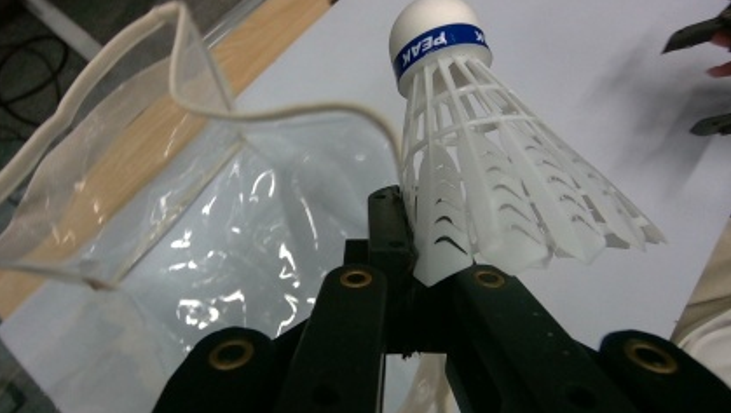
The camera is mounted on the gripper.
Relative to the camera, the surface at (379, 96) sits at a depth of 43.5 cm.
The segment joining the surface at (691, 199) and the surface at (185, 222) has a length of 51.5 cm.
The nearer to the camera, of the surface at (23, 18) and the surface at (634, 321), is the surface at (634, 321).
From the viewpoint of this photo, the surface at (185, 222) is 38.9 cm away.
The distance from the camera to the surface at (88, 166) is 43.8 cm.
